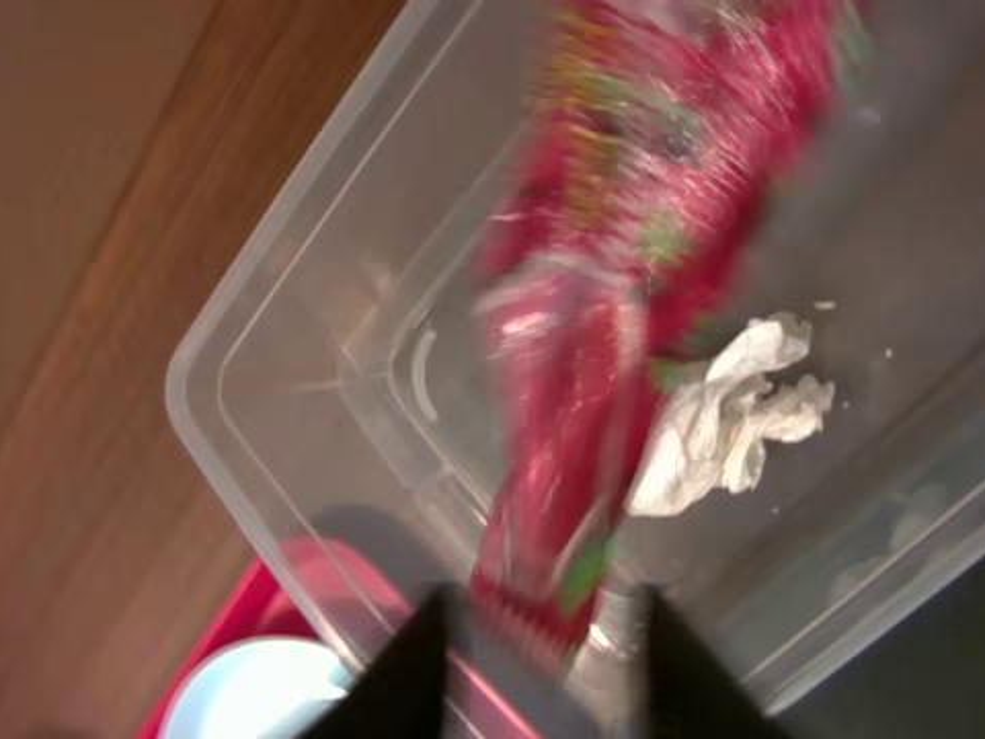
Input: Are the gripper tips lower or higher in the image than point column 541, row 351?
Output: lower
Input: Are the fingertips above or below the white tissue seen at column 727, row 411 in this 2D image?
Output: below
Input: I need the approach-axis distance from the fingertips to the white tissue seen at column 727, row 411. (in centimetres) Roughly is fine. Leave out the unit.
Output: 13
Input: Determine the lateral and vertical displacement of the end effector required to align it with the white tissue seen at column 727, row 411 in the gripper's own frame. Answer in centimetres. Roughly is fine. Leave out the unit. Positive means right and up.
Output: +6, -4
